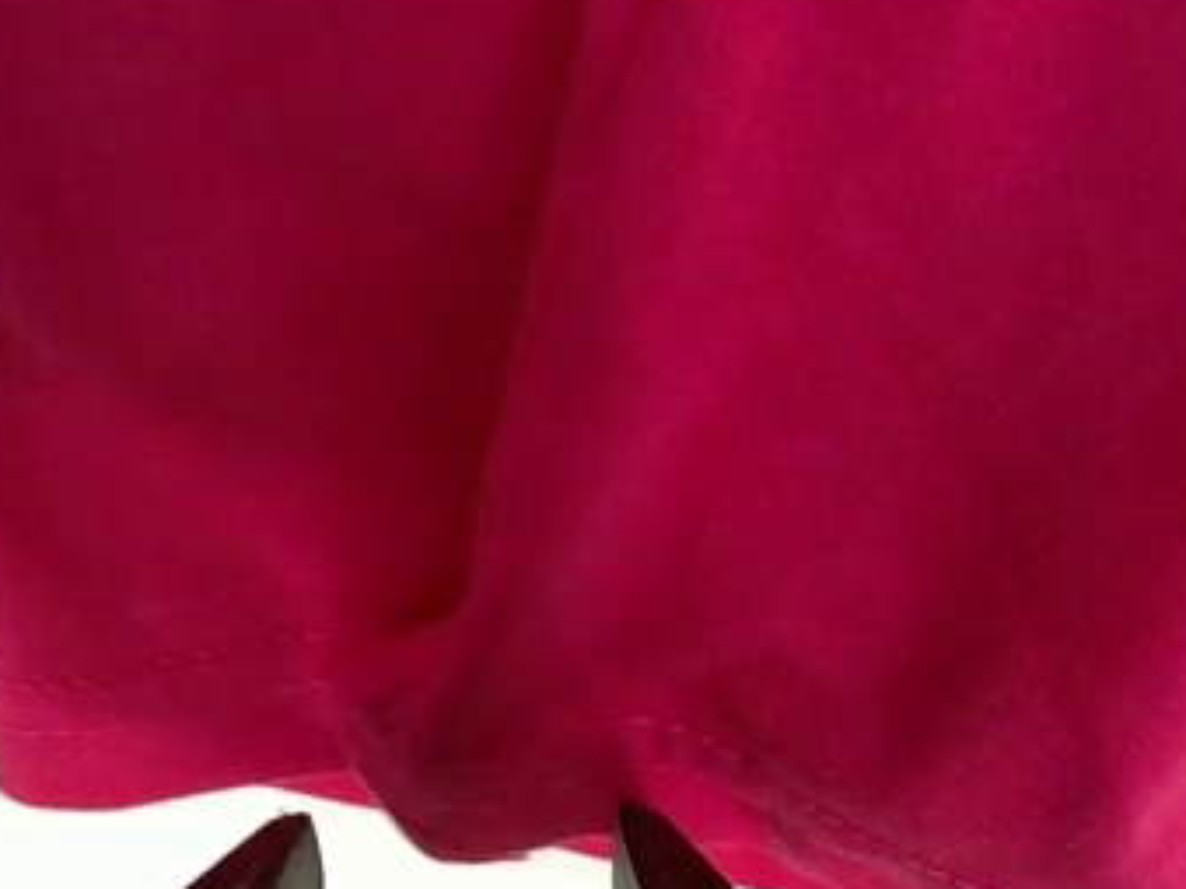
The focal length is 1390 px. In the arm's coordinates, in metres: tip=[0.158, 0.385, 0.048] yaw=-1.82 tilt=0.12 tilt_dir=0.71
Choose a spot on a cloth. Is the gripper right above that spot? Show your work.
Cloth: pixel (900, 348)
Where the gripper would land: (469, 813)
Error right in the picture ≈ 0.035 m
Error up in the picture ≈ 0.062 m
Picture right, in the arm's axes = (cos(yaw), sin(yaw)) = (cos(-1.82), sin(-1.82)) = (-0.247, -0.969)
Picture up, in the arm's axes = (-sin(yaw), cos(yaw)) = (0.969, -0.247)
Move = error right × picture right + error up × picture up = 0.035 × (-0.247, -0.969) + 0.062 × (0.969, -0.247) = (0.051, -0.049) m
Goal = tip + move = (0.158, 0.385) + (0.051, -0.049) = (0.209, 0.336) m
Distance to move = √(0.051² + (-0.049)²) = 0.071 m
Lined up (within 0.02 m)? 0.071 ≥ 0.02, so no
